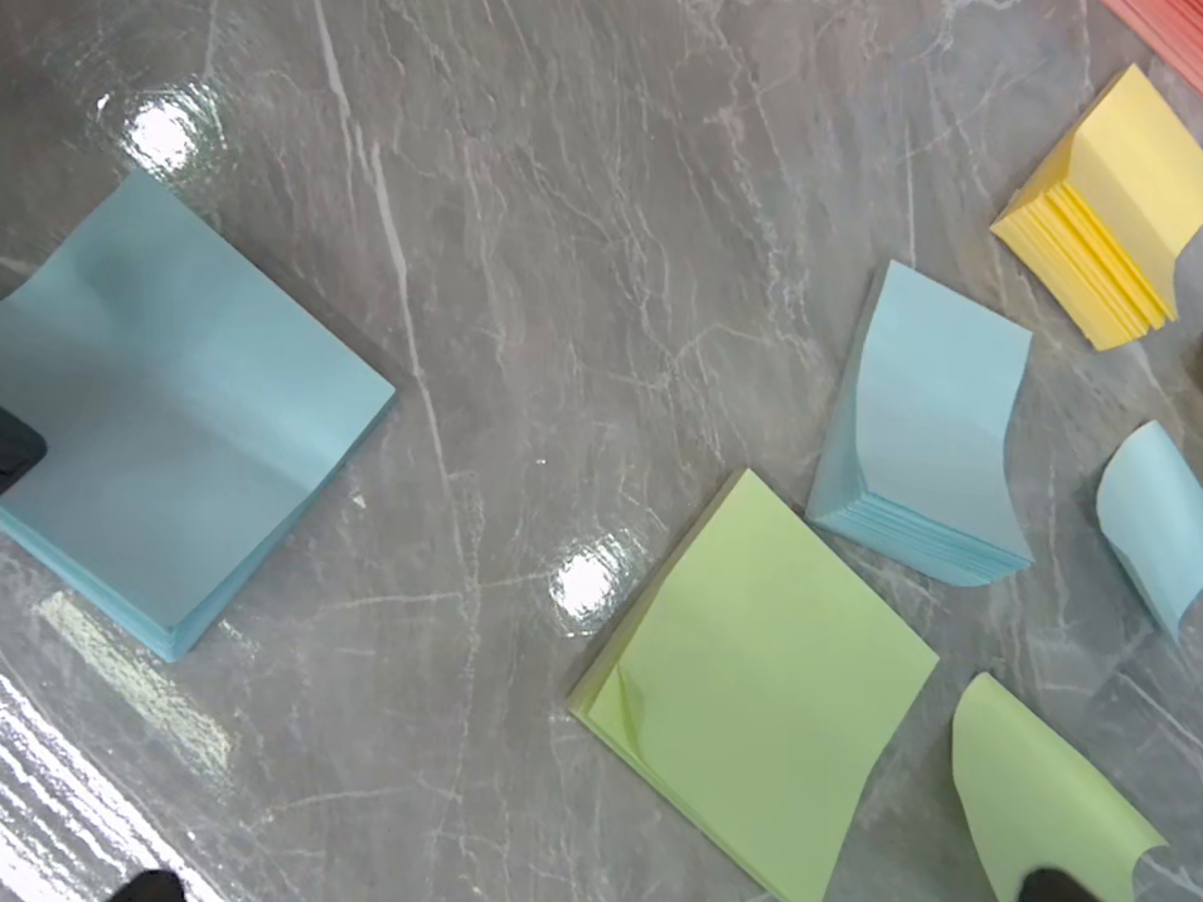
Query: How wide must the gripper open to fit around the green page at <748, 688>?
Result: 78 mm
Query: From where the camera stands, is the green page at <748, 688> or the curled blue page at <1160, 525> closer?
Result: the green page
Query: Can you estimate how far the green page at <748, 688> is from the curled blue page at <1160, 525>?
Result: 152 mm
